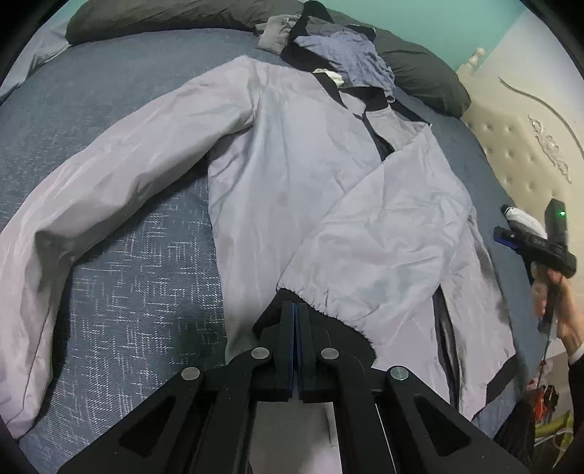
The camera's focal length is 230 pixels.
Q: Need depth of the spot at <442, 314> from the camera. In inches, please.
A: 8.6 inches.
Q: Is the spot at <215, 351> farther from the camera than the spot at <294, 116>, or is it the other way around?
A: The spot at <294, 116>.
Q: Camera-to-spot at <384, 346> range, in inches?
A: 6.8 inches.
